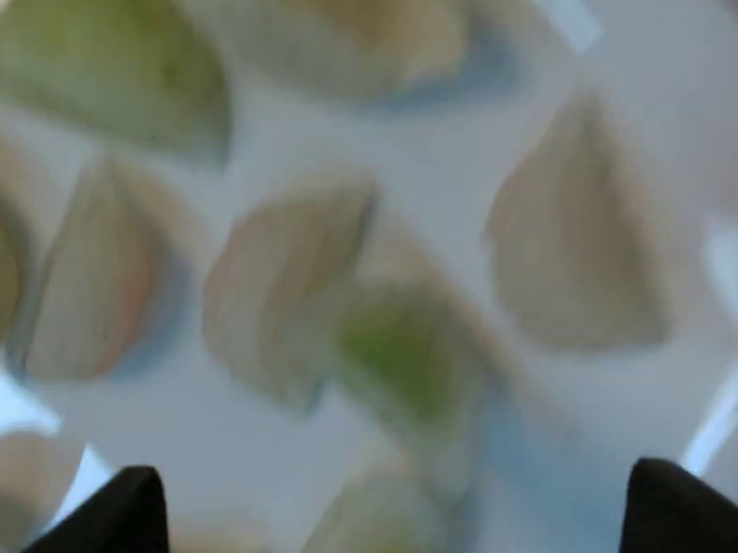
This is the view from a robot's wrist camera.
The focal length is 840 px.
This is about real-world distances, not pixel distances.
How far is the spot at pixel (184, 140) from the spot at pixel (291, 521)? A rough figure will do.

9 cm

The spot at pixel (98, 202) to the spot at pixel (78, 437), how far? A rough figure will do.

6 cm

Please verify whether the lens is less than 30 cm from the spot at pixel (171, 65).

Yes

